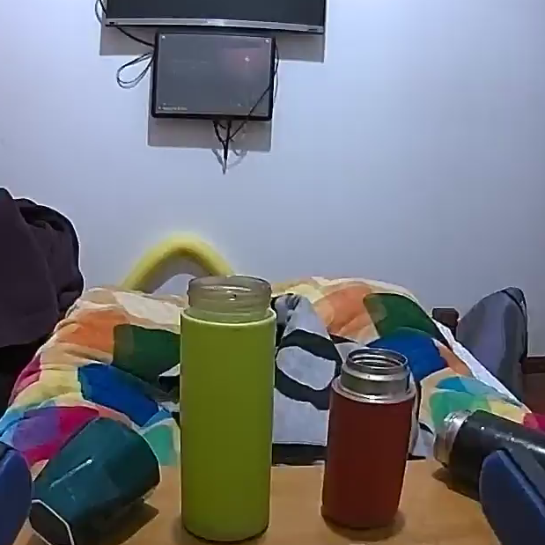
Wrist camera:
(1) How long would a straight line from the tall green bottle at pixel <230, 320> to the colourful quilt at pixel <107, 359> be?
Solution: 60.0 cm
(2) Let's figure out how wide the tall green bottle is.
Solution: 6.1 cm
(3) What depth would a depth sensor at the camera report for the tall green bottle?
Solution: 33.3 cm
